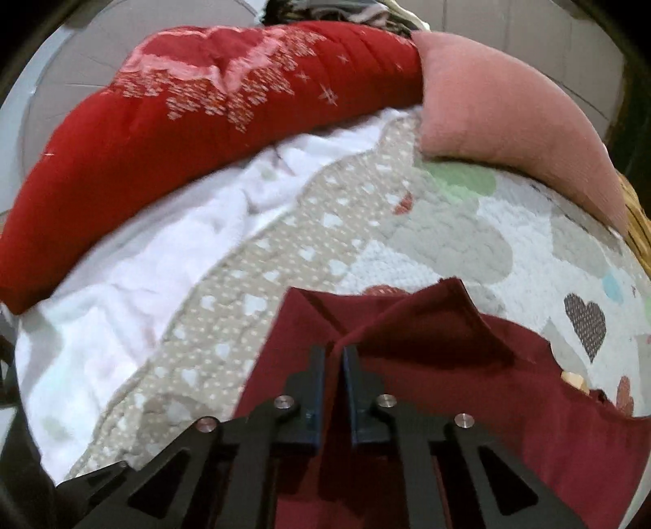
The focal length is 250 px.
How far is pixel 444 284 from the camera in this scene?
0.444 feet

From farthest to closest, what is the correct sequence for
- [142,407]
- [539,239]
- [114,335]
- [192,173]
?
[192,173], [539,239], [114,335], [142,407]

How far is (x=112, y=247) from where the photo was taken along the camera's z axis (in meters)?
0.216

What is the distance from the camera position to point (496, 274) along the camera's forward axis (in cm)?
18.2

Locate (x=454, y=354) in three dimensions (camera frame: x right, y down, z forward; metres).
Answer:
(0.076, 0.039, 0.133)

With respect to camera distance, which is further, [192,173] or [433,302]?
[192,173]

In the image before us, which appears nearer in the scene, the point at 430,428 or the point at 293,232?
the point at 430,428

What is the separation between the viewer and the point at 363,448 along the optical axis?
0.208 feet

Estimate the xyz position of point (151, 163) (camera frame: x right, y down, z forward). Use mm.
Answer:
(-184, -131, 191)

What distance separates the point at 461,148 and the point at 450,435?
11.09 inches

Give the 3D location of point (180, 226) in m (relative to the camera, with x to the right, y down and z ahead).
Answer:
(-0.158, -0.067, 0.233)

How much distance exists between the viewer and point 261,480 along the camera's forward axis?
4.5cm

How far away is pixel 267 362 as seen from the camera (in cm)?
13.7

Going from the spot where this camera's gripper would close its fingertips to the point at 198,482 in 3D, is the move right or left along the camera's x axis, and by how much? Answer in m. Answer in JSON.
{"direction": "left", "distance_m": 0.033}

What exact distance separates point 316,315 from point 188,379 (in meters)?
0.101

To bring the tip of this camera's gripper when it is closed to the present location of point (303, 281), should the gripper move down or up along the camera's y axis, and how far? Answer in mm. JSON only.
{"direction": "up", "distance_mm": 41}

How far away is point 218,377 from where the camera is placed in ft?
0.491

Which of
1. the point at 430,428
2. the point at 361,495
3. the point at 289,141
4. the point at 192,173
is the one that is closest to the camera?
the point at 430,428

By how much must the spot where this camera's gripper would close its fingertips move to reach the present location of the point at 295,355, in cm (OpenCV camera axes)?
(-1.9, 0.1, 0.7)

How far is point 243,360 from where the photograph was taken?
0.156 meters

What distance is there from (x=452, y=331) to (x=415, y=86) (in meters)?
0.455

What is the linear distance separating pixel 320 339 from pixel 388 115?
0.388m

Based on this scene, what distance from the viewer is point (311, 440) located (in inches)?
2.53

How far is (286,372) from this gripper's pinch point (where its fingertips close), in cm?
2.6

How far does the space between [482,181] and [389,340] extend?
0.758ft

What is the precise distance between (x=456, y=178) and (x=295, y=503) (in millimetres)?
319

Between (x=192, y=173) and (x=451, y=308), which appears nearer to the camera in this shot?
(x=451, y=308)
